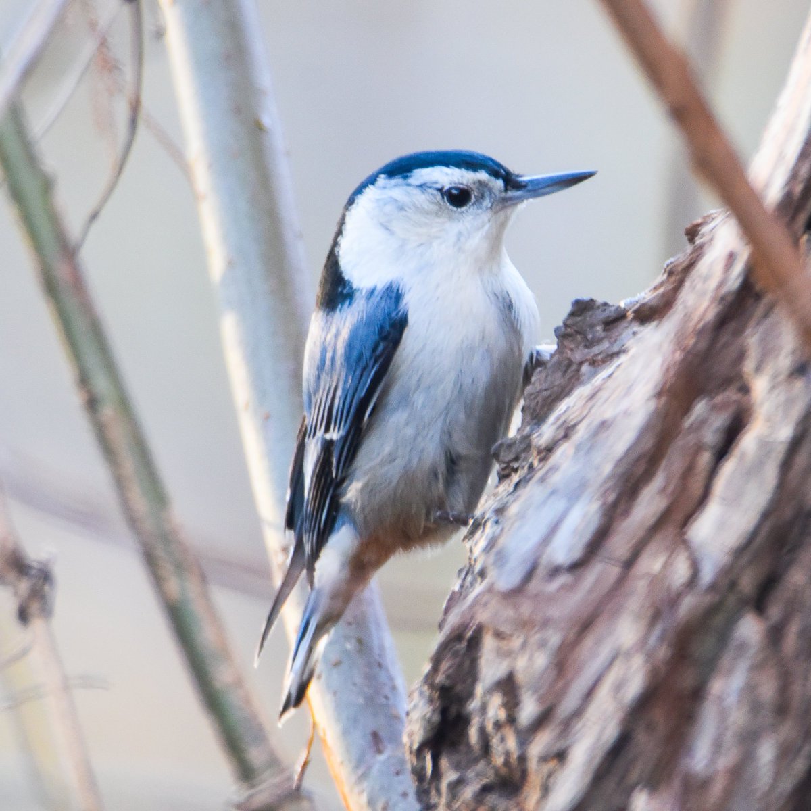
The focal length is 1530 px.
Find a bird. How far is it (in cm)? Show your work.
Pixel: (402, 377)
Endpoints: (280, 718), (475, 154)
Size in pixels = sqrt((475 - 280)^2 + (718 - 154)^2) = 597 px
Real size: about 12.3 cm
Depth = focal length * real size / size in pixels = 1530 * 12.3 / 597 = 31.5 cm
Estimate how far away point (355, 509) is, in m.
0.32
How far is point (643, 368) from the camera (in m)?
0.23
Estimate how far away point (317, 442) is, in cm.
31.4
